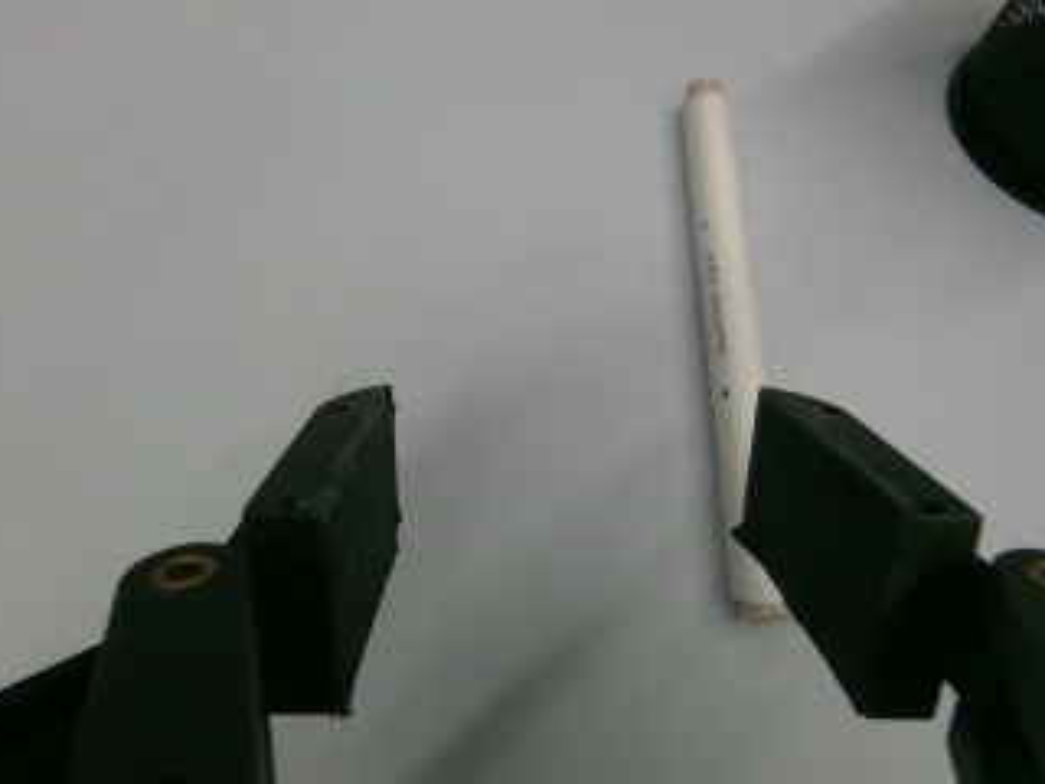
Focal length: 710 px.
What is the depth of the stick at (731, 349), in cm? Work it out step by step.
Physical size ≈ 1.3 cm
Opposite edges: (707, 352), (762, 347)
Size in the image = √((762 - 707)² + (352 - 347)²) = 55 px
Distance = focal length · physical size / size in the image = 710 · 1.3 / 55 = 16.8 cm
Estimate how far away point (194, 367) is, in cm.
17.4
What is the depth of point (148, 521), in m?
0.16
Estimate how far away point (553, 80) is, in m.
0.22
